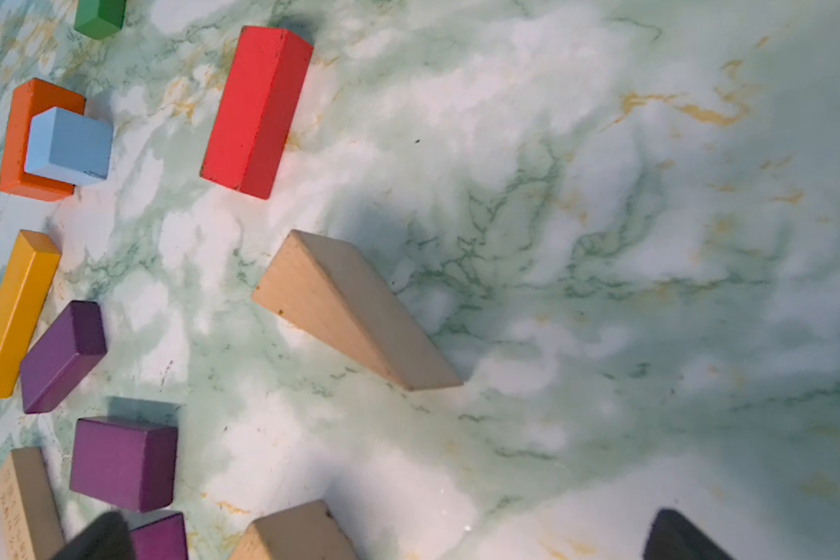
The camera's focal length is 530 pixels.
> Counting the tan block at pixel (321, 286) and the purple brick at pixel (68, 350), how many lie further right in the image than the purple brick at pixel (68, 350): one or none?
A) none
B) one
B)
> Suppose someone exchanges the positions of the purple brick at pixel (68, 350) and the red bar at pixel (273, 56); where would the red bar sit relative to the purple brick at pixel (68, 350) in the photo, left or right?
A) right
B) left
B)
